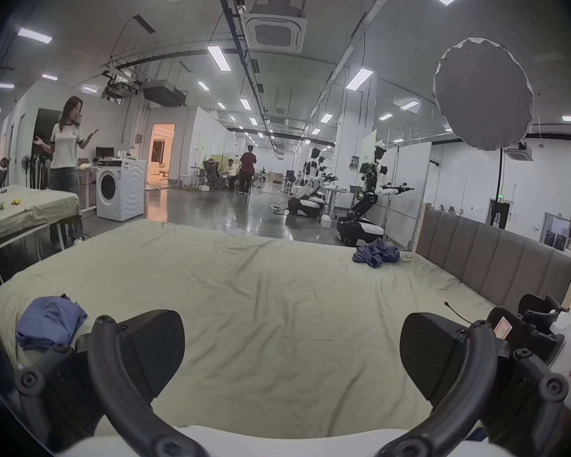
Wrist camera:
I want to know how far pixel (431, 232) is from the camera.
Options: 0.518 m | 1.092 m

1.092 m

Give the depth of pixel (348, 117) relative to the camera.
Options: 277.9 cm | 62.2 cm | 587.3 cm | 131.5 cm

587.3 cm

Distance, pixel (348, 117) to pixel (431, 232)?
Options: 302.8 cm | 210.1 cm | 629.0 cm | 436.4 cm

629.0 cm

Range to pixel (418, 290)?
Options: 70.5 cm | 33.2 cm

70.5 cm

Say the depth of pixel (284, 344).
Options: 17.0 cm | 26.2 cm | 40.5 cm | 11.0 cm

40.5 cm

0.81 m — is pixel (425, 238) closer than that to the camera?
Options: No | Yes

No

